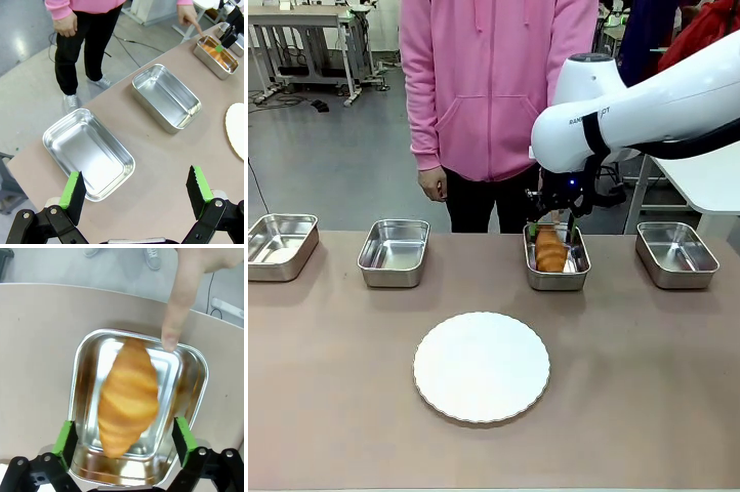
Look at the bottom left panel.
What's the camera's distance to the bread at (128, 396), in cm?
17.9 cm

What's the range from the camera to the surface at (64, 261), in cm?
99.7 cm

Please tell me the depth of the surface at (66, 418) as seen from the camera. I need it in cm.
24.1 cm

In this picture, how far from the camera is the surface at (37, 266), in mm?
1002 mm

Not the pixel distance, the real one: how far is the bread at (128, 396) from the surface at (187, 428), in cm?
6.9 cm

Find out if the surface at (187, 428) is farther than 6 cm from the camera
yep

